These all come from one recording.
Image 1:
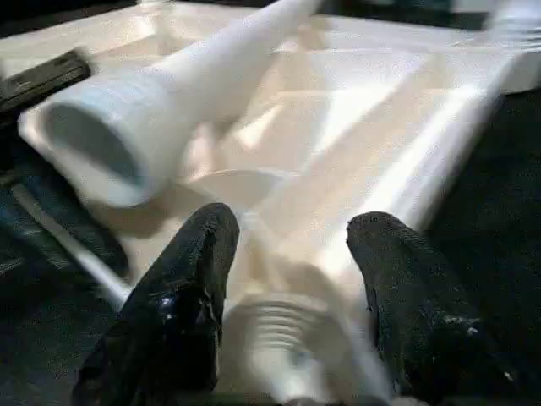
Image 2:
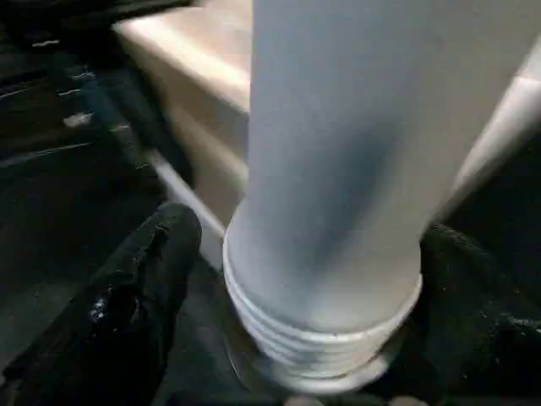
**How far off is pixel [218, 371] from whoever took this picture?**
12.7 cm

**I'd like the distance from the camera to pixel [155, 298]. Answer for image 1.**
7.2 cm

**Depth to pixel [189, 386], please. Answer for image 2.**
12.3 cm

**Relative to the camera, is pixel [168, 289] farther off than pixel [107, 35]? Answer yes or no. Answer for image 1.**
no

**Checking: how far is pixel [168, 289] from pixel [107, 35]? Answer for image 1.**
45.8 cm

